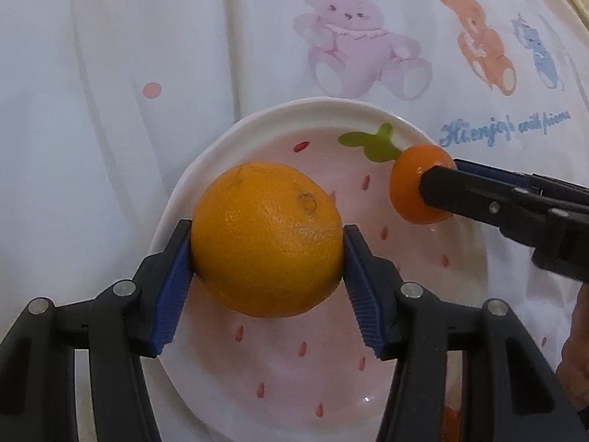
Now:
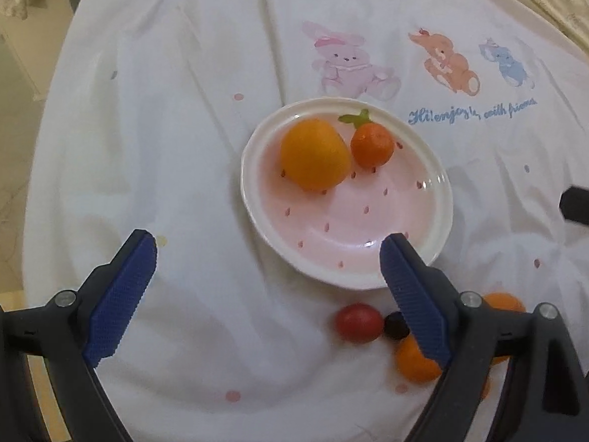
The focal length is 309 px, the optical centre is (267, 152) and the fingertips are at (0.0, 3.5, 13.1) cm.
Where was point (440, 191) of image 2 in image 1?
[477, 272]
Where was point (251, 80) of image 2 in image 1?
[181, 55]
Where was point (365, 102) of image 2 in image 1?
[377, 106]
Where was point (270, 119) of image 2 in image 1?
[213, 150]
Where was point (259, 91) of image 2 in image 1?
[193, 78]
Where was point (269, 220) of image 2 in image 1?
[203, 366]
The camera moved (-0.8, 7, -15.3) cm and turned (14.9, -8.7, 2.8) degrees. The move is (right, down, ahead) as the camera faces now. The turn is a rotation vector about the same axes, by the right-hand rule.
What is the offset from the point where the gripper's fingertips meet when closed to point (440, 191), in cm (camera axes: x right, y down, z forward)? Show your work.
Same point in image 1: (477, 272)
Lens distortion: too large to triangulate
Depth by eye ≈ 26.2 cm
Right of the camera ≈ 16.7 cm
Down from the camera ≈ 3.8 cm
From the fingertips = (right, down, depth) - fingertips = (16.7, 3.8, 26.2) - (0.0, 3.5, 13.1) = (16.7, 0.3, 13.1) cm
Between the fingers? no
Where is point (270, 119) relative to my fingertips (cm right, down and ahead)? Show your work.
Same point in image 1: (213, 150)
Lens distortion: small
Without the rotation = (213, 150) rotated by (-14.9, 8.7, -2.8) degrees = (262, 233)
Shift in y = 233 - 119 = 114 px
Pixels from centre = 233 - 152 = 81 px
Depth = (focal length × move down - pixels from centre × move ahead) / shift = (309 × 7 - 81 × (-15.3)) / 114 = (2163 - (-1239.3)) / 114 = 3402.3 / 114 = 29.8 cm
Right of the camera = (x - centre x) × depth / focal length = (270 - 267) × 29.8 / 309 = 0.3 cm
Down from the camera = (y - centre y) × depth / focal length = (119 - 152) × 29.8 / 309 = -3.2 cm
From the fingertips = (right, down, depth) - fingertips = (0.3, -3.2, 29.8) - (0.0, 3.5, 13.1) = (0.3, -6.7, 16.7) cm
Between the fingers? no
